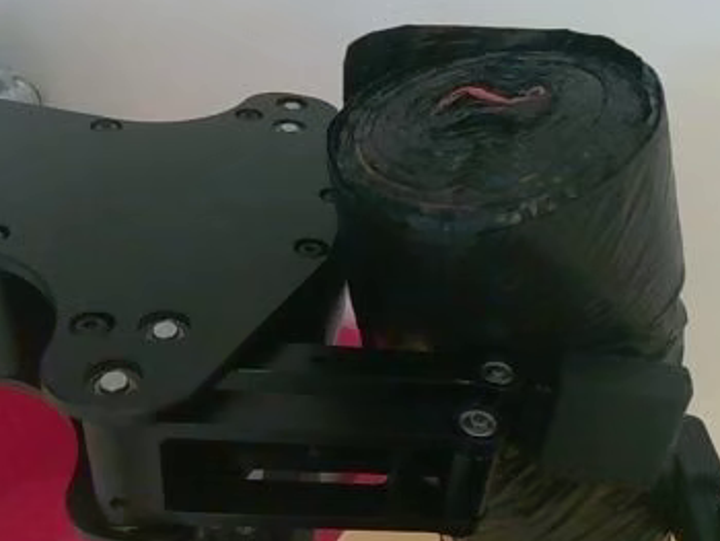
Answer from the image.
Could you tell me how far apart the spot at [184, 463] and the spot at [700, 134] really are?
Approx. 230 millimetres
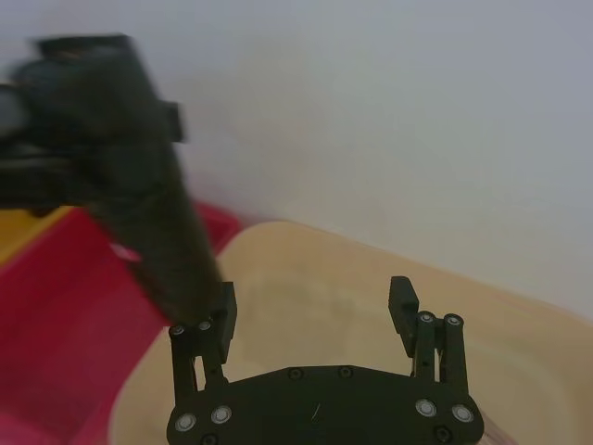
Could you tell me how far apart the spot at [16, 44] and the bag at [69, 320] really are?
Approx. 293 millimetres
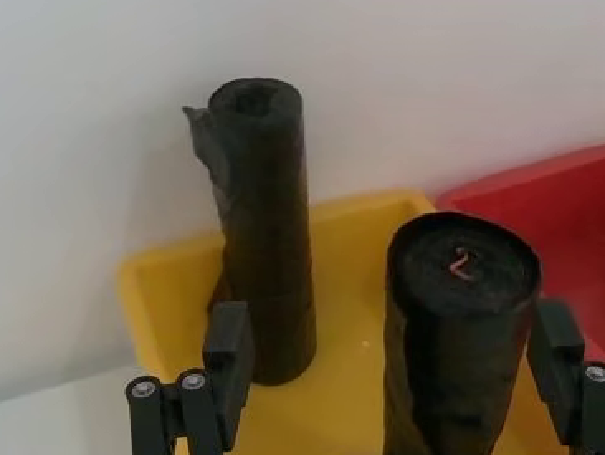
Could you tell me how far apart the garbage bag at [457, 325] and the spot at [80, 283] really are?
Approx. 237 millimetres
